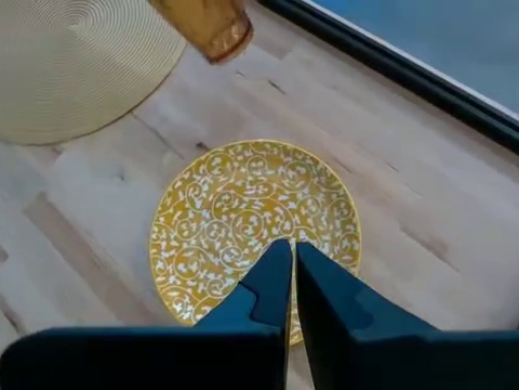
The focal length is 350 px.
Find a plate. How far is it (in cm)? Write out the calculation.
Location: (256, 194)
Opposite edges: (149, 253), (347, 192)
Size in the image = sqrt((347 - 149)^2 + (253 - 192)^2) = 207 px
True size ≈ 21.5 cm
Depth = focal length * true size / size in the image = 350 * 21.5 / 207 = 36.4 cm
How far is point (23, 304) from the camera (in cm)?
38.6
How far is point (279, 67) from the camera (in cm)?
43.9
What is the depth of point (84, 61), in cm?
48.3
